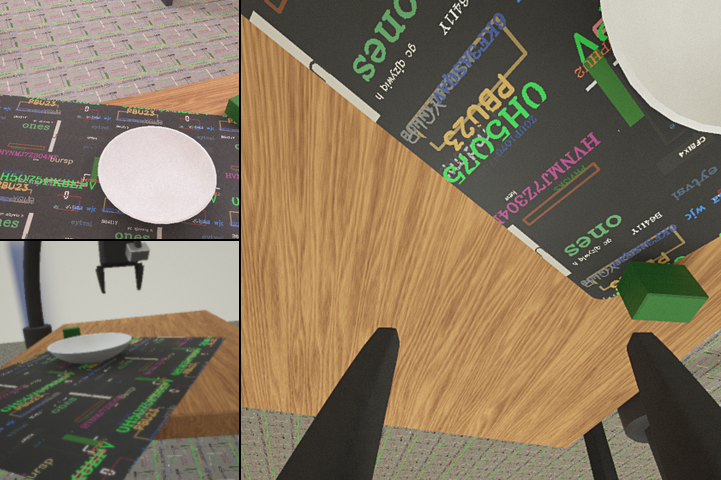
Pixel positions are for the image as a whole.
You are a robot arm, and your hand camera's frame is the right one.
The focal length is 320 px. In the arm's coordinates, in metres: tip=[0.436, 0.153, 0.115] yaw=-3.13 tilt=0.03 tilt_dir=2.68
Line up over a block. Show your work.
Block: pixel (660, 292)
Spot straight below the gripper: (496, 183)
Gap right in the picture ≈ 0.108 m
Gap up in the picture ≈ -0.064 m
Picture right, in the arm's axes = (cos(yaw), sin(yaw)) = (cos(-3.13), sin(-3.13)) = (-1.000, -0.012)
Picture up, in the arm's axes = (-sin(yaw), cos(yaw)) = (0.012, -1.000)
Move = gap right × picture right + gap up × picture up = 0.108 × (-1.000, -0.012) + (-0.064) × (0.012, -1.000) = (-0.109, 0.063) m
New position = tip + move = (0.436, 0.153) + (-0.109, 0.063) = (0.327, 0.216) m
Distance to move = √((-0.109)² + 0.063²) = 0.126 m
Already lined up (within 0.02 m)? 0.126 ≥ 0.02, so no
